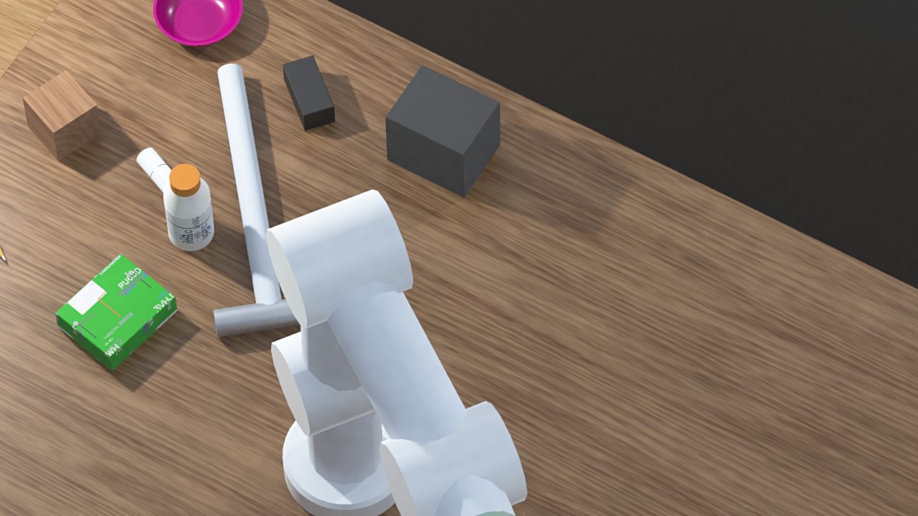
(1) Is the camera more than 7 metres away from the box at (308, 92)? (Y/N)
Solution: N
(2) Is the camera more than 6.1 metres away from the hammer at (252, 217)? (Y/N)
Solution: N
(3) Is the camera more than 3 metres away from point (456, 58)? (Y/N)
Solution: Y
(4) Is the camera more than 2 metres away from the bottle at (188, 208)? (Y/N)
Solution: Y
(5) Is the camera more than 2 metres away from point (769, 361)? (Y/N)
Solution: Y
